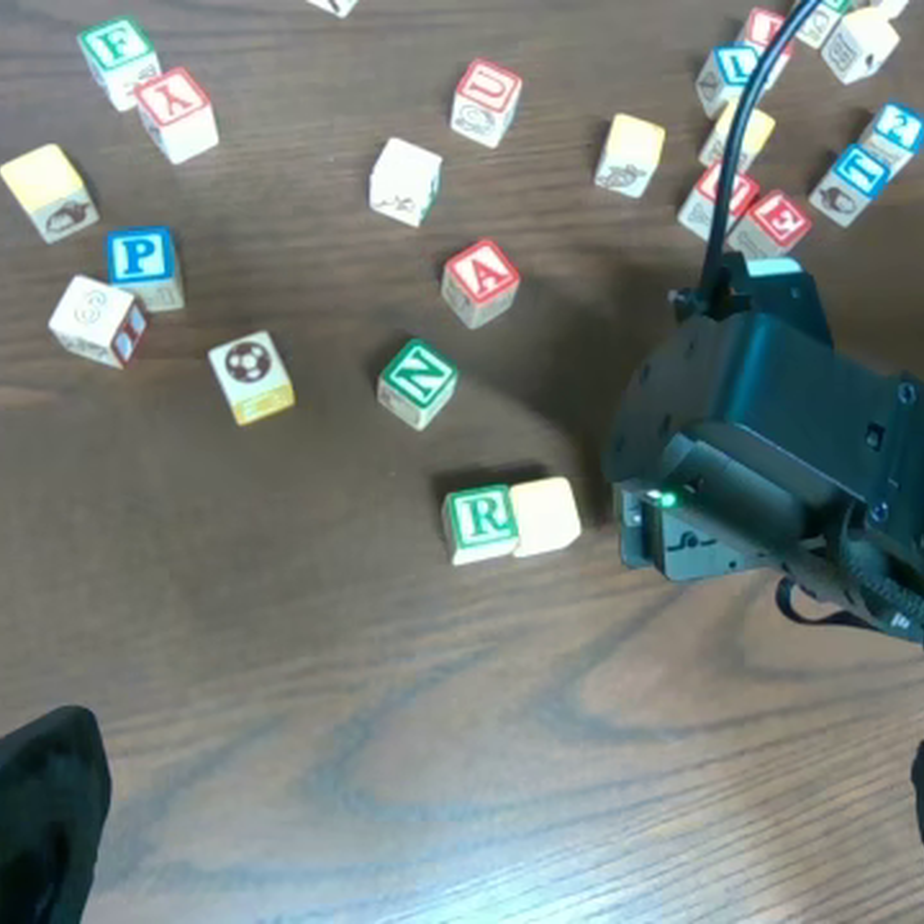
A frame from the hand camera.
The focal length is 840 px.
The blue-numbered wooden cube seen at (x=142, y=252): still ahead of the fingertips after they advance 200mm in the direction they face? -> Yes.
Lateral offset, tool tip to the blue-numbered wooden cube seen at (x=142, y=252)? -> Left by 17.6cm.
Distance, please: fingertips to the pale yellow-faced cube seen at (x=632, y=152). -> ~43.8cm.
